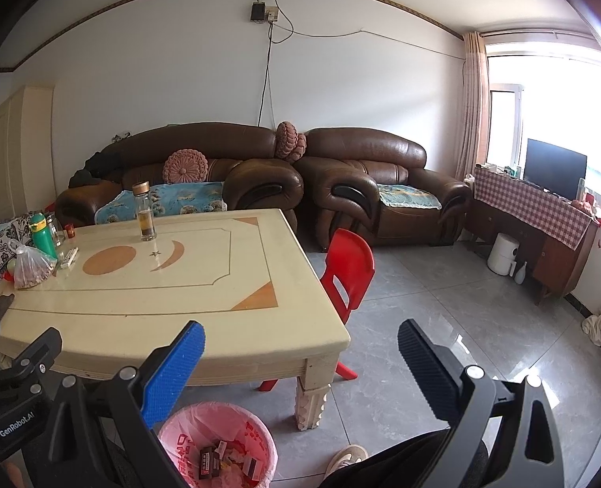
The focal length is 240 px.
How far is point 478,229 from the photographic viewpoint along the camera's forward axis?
1858mm

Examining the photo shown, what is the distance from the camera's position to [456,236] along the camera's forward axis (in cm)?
197.1

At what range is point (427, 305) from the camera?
122.8cm

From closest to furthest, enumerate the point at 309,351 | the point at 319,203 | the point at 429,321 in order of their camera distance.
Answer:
the point at 309,351 → the point at 429,321 → the point at 319,203

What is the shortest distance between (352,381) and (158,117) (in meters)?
2.529

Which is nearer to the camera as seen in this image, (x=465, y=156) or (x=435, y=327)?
(x=435, y=327)

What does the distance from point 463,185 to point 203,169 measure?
7.329ft

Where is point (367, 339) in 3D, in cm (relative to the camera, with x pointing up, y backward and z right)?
(-42.9, -101.0, 30.5)

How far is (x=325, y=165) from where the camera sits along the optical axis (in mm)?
1687

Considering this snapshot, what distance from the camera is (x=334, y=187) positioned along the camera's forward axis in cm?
155.0

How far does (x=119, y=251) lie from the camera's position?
2.197 ft

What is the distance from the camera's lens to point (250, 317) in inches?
18.21

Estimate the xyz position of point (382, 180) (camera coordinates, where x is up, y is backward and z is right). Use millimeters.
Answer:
(591, -2110, 763)

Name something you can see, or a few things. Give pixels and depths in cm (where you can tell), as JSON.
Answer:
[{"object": "cabinet", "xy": [540, 232]}, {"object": "red chair", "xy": [349, 272], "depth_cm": 78.7}]

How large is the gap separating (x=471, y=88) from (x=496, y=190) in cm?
162.9

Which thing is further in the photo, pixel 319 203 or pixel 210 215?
pixel 319 203

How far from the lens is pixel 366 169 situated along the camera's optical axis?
81.41 inches

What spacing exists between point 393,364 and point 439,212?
4.522 ft
